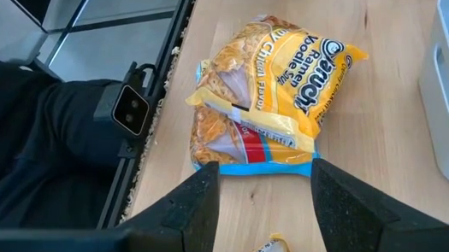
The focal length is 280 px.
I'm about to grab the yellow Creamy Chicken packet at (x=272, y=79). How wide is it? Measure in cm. About 10.2 cm.
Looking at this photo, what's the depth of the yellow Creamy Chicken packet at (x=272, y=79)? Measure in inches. About 8.7 in.
